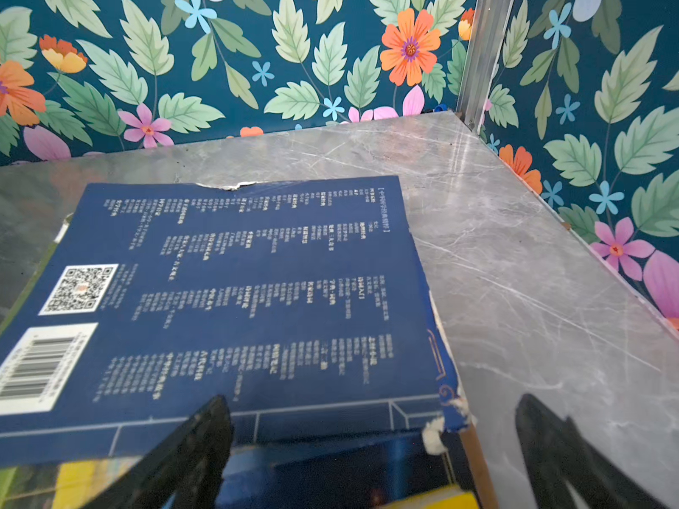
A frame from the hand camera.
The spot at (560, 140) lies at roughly 28.9 cm from the camera.
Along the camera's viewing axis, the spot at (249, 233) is 16.6 cm out.
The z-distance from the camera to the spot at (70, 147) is 38.8 cm.
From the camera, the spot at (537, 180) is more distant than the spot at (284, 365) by 20.5 cm.
